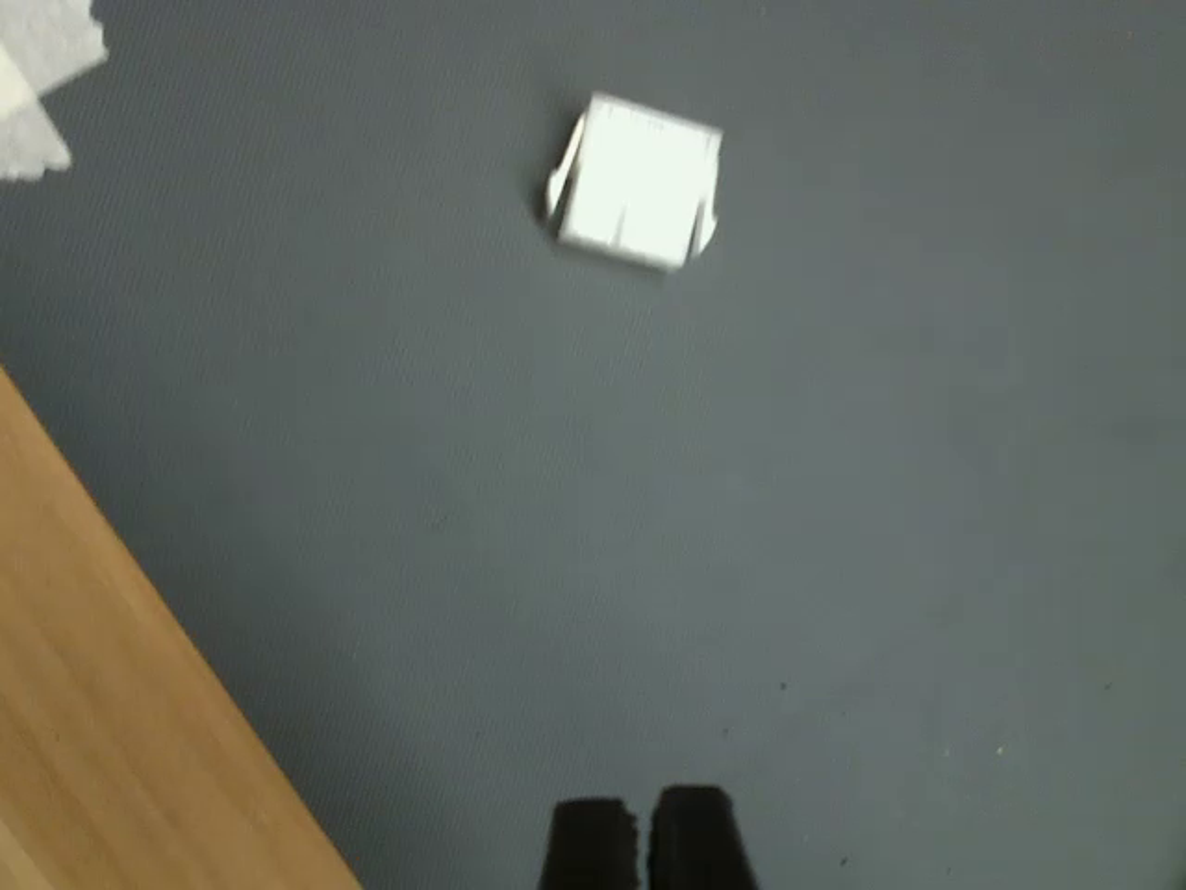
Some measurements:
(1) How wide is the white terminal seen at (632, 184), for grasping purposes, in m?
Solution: 0.029 meters
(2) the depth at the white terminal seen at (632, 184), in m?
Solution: 0.201 meters
